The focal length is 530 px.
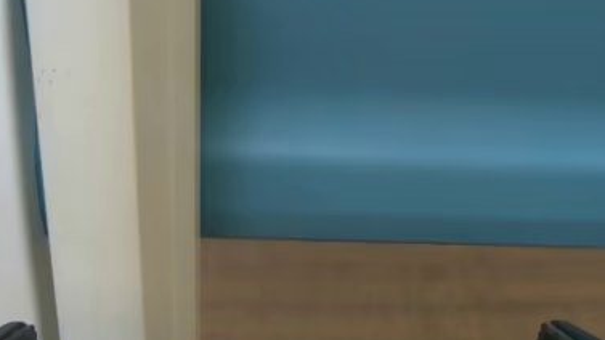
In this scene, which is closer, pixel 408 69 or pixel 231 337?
pixel 408 69

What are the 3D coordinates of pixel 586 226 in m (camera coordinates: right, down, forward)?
(0.062, 0.012, 0.116)

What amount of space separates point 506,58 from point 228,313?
0.992 feet

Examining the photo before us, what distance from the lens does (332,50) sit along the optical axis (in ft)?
0.340

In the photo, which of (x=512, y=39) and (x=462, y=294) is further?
(x=462, y=294)

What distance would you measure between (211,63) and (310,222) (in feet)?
0.130

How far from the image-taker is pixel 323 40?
4.05 inches

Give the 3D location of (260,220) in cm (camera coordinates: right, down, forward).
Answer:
(-0.9, 1.1, 11.4)

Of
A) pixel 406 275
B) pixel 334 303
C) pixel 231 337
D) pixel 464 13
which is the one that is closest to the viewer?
pixel 464 13

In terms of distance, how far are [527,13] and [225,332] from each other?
302 millimetres

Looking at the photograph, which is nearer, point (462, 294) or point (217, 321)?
point (217, 321)

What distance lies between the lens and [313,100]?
107mm

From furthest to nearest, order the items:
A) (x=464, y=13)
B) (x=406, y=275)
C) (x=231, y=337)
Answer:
(x=406, y=275) > (x=231, y=337) > (x=464, y=13)

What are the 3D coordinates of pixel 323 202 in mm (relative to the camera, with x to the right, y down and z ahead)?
(4, 7, 113)

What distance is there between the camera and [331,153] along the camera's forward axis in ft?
0.362

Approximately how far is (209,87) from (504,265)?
0.373 m

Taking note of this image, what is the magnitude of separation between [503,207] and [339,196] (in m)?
0.035

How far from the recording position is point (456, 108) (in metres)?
0.109

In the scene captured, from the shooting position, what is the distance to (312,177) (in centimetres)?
11.1

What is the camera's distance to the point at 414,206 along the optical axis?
0.113m

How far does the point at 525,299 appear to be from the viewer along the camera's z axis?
390 millimetres

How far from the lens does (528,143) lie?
0.111m

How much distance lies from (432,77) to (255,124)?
0.037 metres
